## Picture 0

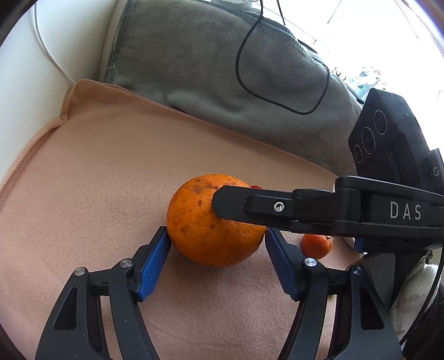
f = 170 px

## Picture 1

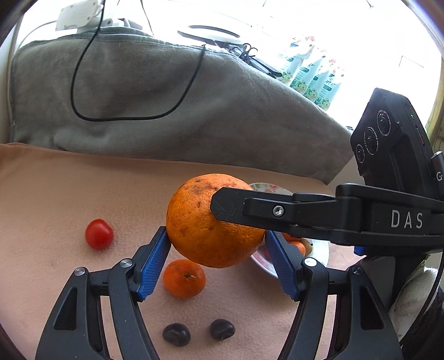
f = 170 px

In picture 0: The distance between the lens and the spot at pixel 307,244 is 173 millimetres.
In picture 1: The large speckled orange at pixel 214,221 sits 93 millimetres from the camera.
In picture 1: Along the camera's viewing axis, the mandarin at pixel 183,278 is 131 millimetres out.
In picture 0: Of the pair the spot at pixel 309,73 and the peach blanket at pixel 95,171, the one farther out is the spot at pixel 309,73.
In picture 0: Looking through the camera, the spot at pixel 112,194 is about 129 millimetres away.
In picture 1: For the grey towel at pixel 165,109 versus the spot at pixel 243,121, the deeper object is the spot at pixel 243,121.
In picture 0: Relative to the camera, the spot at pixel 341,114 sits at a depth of 239 millimetres.
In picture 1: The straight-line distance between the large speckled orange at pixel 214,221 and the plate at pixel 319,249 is 227 millimetres.
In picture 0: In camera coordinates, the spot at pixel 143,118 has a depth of 212 millimetres.
